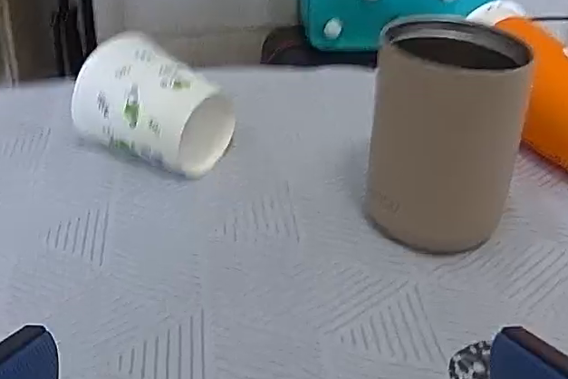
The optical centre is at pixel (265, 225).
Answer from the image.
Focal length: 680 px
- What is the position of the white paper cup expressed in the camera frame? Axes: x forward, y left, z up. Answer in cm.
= (37.3, 7.0, 3.9)
